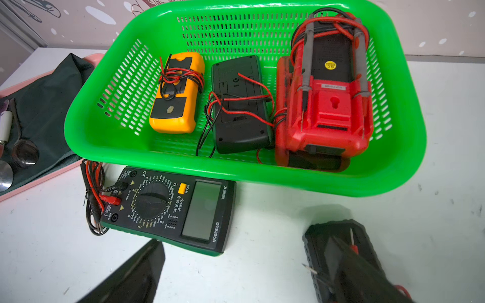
[request] Between the red meter at x=325, y=104 and the yellow meter at x=176, y=92, which object is the farther one from the gripper's fingertips? Answer in JSON.
[reply] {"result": "yellow meter"}
[request] Is the small black meter at x=314, y=236 offset to the left relative to the end effector? Answer in JSON.
[reply] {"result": false}
[request] The small black meter at x=314, y=236 doesn't move. Which direction in the frame, up or down, does the red meter at x=325, y=104 have to travel to reach it? Answer in JSON.
[reply] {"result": "down"}
